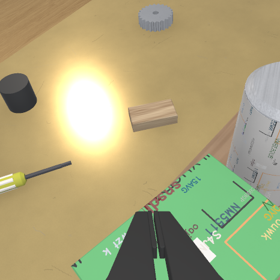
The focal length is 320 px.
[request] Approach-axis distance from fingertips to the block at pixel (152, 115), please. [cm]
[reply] 20.3 centimeters
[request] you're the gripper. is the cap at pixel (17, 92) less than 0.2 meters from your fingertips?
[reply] No
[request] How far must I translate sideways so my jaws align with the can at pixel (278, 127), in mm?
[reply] Right: 72 millimeters
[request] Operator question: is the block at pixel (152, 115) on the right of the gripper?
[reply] Yes
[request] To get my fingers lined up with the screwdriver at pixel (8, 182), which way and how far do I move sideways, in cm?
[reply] Left: 12.6 centimeters
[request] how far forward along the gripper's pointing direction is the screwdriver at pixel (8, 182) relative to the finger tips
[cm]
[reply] 15.5 centimeters
